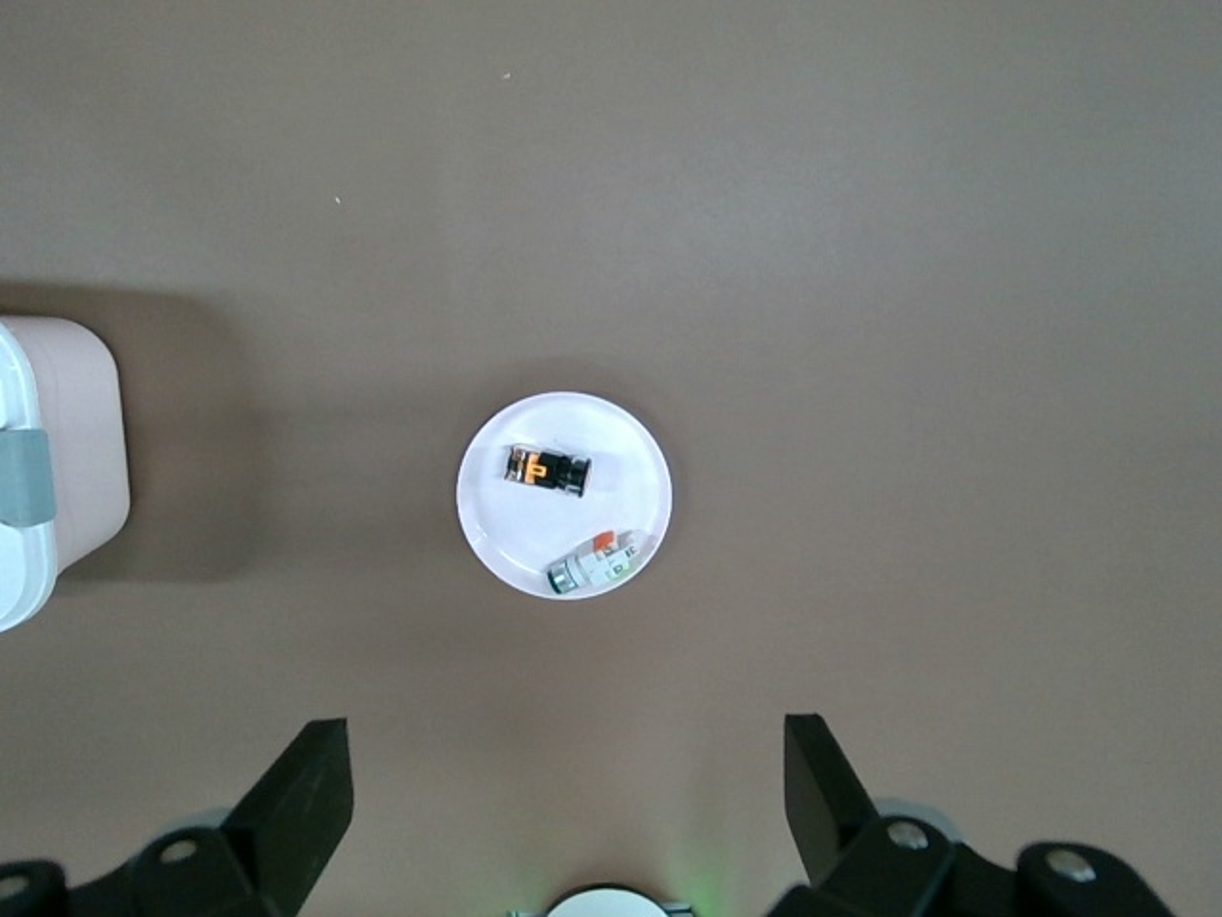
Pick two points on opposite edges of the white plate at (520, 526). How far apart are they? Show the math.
Actual size ≈ 18.3 cm
Edges: (491, 569), (638, 422)
Size in the image = √((638 - 491)² + (569 - 422)²) = 208 px
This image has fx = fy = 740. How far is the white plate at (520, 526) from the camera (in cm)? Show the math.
Depth = focal length · actual size / size in the image = 740 · 18.3 / 208 = 65.1 cm
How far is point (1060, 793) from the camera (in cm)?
72.2
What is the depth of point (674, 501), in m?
0.653
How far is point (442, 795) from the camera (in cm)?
71.7
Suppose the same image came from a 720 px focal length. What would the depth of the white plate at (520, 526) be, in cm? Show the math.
Depth = focal length · actual size / size in the image = 720 · 18.3 / 208 = 63.3 cm
